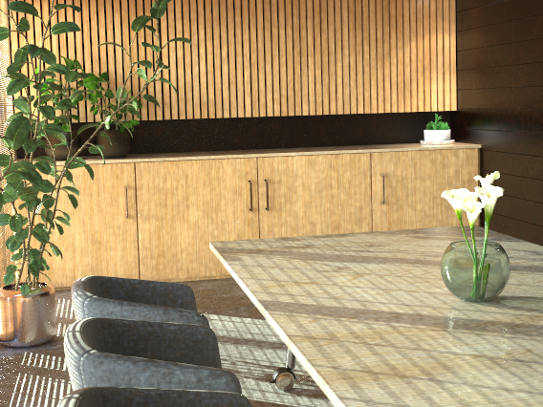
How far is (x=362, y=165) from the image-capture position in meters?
8.91

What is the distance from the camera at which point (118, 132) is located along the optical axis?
853 centimetres

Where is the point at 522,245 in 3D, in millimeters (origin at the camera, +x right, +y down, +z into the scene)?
(1464, 242, 4930)

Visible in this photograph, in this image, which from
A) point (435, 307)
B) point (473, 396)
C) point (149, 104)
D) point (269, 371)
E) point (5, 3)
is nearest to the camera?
point (473, 396)

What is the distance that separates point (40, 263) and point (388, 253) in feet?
9.63

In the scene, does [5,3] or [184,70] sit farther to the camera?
[184,70]

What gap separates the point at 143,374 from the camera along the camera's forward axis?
3.07m

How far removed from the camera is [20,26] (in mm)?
6297

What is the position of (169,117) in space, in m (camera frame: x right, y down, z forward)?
(-1.09, -0.93, 9.05)

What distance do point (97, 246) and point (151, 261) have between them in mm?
550

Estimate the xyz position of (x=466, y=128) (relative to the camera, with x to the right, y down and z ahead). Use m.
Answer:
(2.22, -0.85, 9.54)

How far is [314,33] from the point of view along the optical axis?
9301 millimetres

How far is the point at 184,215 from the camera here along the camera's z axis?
8.60 metres

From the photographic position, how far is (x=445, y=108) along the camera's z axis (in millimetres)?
9666

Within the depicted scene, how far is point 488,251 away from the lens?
139 inches

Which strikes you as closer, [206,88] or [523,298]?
[523,298]

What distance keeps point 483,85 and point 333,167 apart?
73.1 inches

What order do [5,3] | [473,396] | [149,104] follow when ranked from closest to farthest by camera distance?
[473,396], [5,3], [149,104]

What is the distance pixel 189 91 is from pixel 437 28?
9.56 ft

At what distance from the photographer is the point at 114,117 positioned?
339 inches

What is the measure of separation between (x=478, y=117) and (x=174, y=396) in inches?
277

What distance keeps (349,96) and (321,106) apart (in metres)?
0.45

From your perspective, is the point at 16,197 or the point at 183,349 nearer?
the point at 183,349
